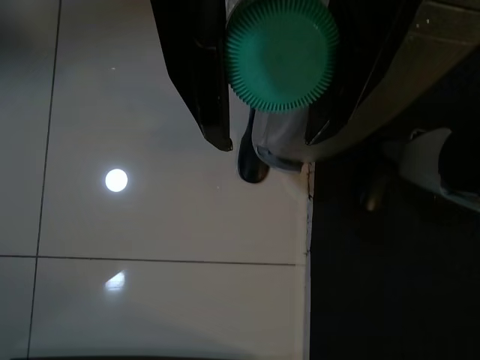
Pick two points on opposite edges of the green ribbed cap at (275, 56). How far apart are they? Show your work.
Physical span ≈ 2.9 cm
Edges: (226, 56), (337, 56)
Span in pixels = 337 − 226 = 111 px
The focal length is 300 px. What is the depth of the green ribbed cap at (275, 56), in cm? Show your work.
Distance from the camera = focal length × physical span ÷ span in pixels = 300 × 2.9 ÷ 111 = 7.8 cm
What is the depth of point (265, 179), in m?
0.61
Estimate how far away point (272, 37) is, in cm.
7.5
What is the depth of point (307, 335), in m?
0.61
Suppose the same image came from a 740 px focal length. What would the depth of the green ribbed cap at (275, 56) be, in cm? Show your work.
Distance from the camera = focal length × physical span ÷ span in pixels = 740 × 2.9 ÷ 111 = 19.3 cm
